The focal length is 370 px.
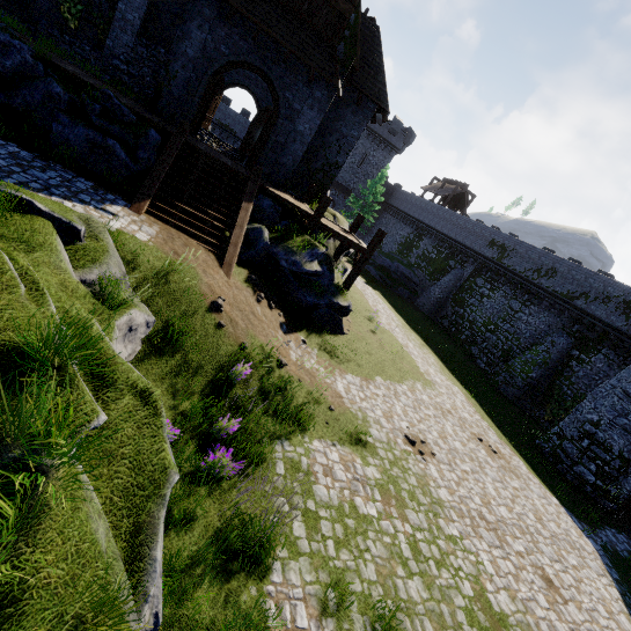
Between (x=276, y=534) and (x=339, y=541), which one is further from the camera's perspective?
(x=339, y=541)

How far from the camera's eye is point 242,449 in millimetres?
7880

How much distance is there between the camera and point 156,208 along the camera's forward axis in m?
11.7

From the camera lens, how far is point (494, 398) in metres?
24.4

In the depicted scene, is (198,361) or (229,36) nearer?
(198,361)

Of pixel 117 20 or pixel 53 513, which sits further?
pixel 117 20

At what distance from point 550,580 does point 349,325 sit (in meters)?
12.2

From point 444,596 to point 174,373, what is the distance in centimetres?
732

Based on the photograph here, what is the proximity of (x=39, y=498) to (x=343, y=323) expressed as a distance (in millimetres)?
16427

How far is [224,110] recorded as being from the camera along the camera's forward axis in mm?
48191

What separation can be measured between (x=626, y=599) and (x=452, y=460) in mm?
6617

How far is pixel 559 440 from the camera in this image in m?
20.5

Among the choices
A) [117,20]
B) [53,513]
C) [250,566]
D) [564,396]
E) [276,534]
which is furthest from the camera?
[564,396]

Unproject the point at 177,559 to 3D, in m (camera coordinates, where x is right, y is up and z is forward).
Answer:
(-1.95, -3.44, 5.14)

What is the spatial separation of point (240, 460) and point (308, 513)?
1750 mm

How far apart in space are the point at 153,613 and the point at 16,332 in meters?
3.46

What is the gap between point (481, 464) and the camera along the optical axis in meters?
14.1

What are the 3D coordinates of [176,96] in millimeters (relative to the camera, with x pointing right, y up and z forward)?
(-5643, 8858, 14814)

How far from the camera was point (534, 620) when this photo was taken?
8649 mm

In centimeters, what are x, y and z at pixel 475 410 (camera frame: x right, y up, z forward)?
(823, -491, 1947)

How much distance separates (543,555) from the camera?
36.9 feet

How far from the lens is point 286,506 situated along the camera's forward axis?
24.2 feet

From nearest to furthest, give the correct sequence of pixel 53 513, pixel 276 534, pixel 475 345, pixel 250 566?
pixel 53 513 → pixel 250 566 → pixel 276 534 → pixel 475 345
